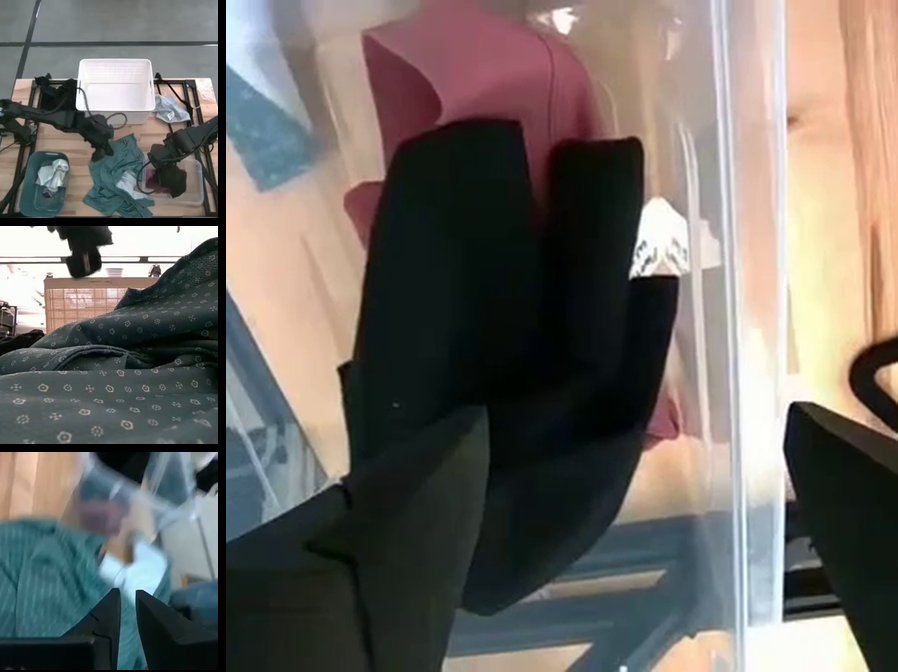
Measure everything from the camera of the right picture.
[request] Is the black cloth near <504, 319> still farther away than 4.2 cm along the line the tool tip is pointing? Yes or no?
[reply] Yes.
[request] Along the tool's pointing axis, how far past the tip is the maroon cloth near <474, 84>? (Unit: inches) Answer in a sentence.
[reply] The along-axis distance from the fingertips to the maroon cloth near <474, 84> works out to 4.2 in.
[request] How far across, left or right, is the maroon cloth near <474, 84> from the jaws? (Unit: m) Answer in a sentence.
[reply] The lateral offset of the maroon cloth near <474, 84> from the gripper fingertips is 0.048 m to the left.
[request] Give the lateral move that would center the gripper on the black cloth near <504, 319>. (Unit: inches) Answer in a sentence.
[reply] Measured sideways from the fingers, the position of the black cloth near <504, 319> is 1.5 in to the left.
